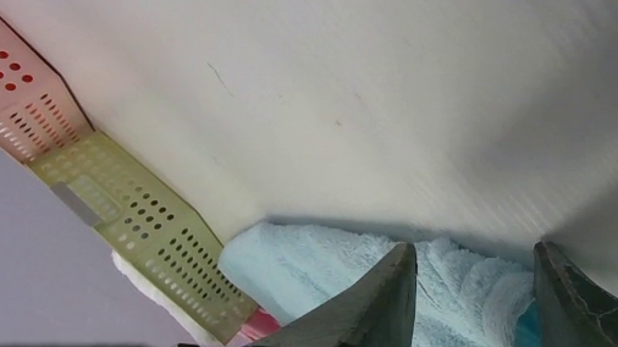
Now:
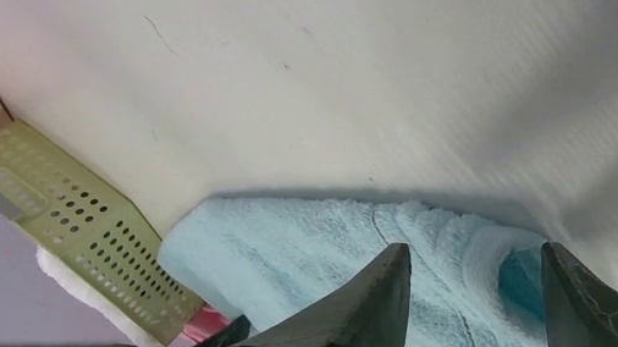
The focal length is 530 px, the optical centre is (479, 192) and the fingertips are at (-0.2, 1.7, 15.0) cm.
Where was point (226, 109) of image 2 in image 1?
[281, 149]
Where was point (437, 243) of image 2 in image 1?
[462, 288]
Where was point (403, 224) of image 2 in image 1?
[435, 262]
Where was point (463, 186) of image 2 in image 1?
[489, 229]
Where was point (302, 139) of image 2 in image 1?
[348, 183]
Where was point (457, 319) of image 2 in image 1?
out of view
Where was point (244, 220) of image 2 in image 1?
[294, 247]
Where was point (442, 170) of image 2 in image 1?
[473, 218]
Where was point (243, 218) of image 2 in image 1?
[293, 244]
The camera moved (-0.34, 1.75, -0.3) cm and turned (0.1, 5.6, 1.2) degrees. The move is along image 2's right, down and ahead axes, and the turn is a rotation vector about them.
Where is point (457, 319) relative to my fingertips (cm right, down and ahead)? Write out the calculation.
In image 1: out of view, so can't triangulate
Depth ≈ 22.3 cm
Right of the camera = (x - centre x) · depth / focal length = (457 - 479) · 22.3 / 530 = -0.9 cm
Down from the camera = (y - centre y) · depth / focal length = (319 - 192) · 22.3 / 530 = 5.3 cm
Offset = (right, down, depth) - fingertips = (-0.9, 5.3, 22.3) - (-0.2, 1.7, 15.0) = (-0.7, 3.6, 7.3) cm
Would closing now pinch that exact spot? no
